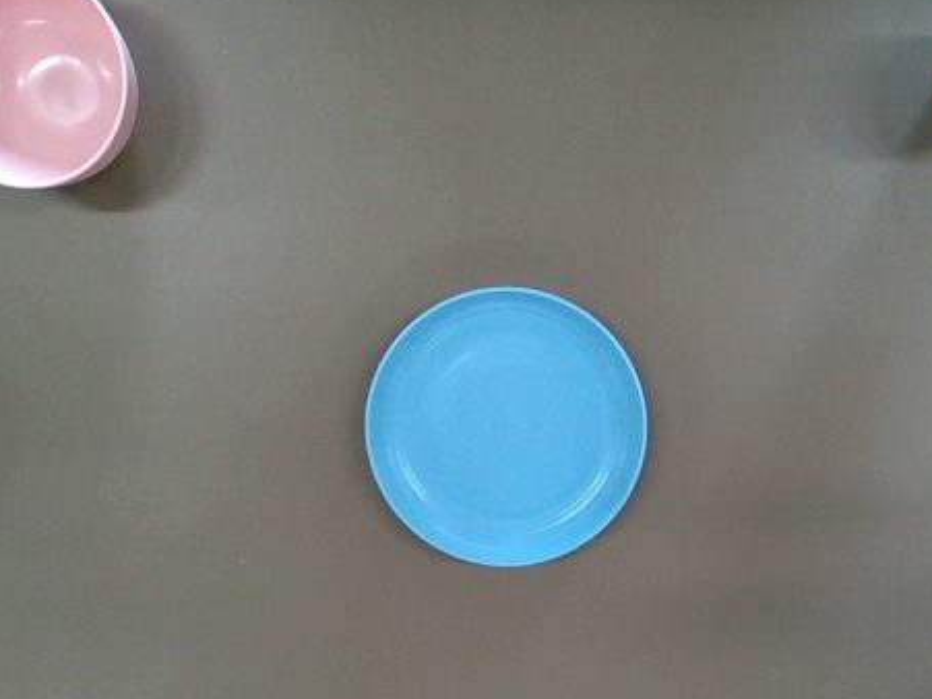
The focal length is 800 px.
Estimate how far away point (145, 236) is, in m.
0.561
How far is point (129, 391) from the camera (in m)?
0.582
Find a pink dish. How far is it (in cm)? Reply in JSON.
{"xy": [19, 69], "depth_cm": 52.5}
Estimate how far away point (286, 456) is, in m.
0.591
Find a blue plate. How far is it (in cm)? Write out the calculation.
Pixel: (507, 406)
Endpoints: (366, 427), (645, 427)
Span in pixels = 645 - 366 = 279 px
Actual span: about 20.0 cm
Distance = focal length * actual span / span in pixels = 800 * 20.0 / 279 = 57.3 cm
